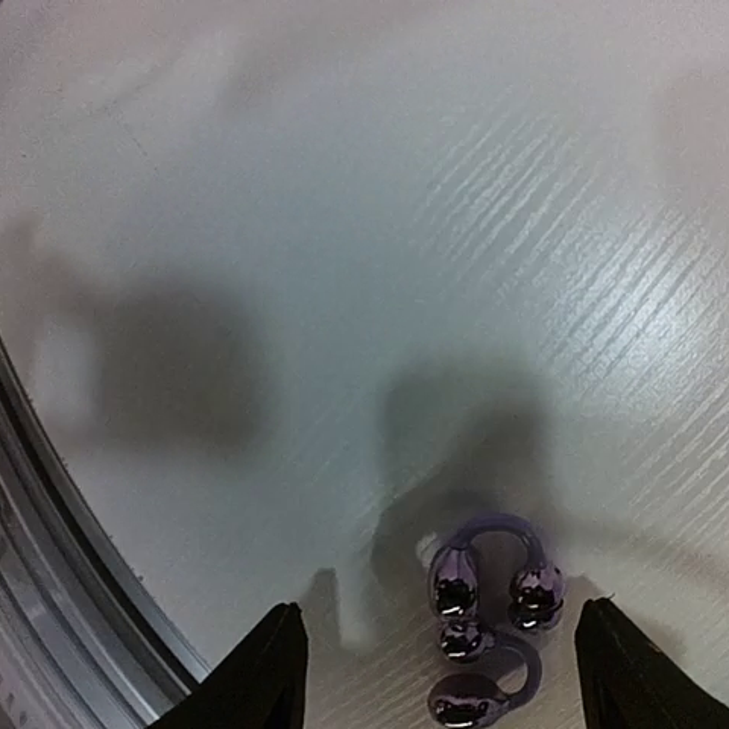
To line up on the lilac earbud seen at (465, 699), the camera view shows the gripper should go down.
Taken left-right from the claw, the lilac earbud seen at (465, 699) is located 0.006 m to the right.
